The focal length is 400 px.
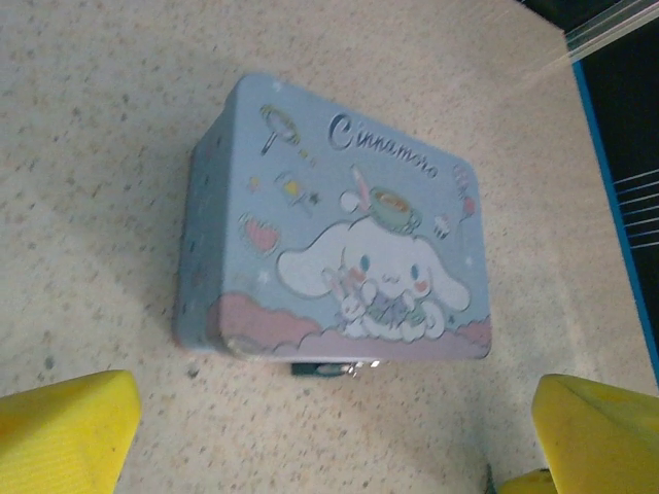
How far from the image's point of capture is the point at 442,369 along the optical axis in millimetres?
321

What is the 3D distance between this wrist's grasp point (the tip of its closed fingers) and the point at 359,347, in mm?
93

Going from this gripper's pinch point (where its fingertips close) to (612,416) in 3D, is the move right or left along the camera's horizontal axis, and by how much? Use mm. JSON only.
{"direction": "right", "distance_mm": 48}

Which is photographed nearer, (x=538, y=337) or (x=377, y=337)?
(x=377, y=337)

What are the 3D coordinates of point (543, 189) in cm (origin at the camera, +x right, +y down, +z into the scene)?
(26.5, -7.0, 49.4)

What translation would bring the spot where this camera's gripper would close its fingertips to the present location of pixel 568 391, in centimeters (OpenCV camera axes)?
(4.7, -0.5, -1.3)

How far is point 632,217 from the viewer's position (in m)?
0.646

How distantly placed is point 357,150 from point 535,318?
1.037 ft

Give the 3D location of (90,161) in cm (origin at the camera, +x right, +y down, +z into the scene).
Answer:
(-12.3, -4.4, 20.4)

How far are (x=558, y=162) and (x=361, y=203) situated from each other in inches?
17.88

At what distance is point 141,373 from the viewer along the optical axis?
197 mm

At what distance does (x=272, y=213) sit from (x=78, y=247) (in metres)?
0.101

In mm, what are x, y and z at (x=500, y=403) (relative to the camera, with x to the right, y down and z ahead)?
(153, 140, 355)

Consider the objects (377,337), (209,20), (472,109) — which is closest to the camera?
(377,337)

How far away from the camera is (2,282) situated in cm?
17.4

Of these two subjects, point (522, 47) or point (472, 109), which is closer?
point (472, 109)

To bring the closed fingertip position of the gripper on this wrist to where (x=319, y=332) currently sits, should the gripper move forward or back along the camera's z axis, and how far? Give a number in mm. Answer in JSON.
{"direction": "forward", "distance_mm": 80}

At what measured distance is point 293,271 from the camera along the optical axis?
17.3 cm

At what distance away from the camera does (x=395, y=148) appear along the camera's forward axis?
8.98 inches

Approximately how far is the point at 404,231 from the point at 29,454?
184 mm

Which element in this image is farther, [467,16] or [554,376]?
[467,16]

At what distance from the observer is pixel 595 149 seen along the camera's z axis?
2.131 feet

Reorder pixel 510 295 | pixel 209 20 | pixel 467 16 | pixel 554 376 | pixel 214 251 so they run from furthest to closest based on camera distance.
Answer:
pixel 467 16, pixel 510 295, pixel 209 20, pixel 214 251, pixel 554 376

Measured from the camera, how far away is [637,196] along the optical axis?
642 mm

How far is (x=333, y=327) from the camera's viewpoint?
0.178 m

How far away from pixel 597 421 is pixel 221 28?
0.293m

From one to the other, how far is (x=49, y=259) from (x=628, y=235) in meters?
0.777
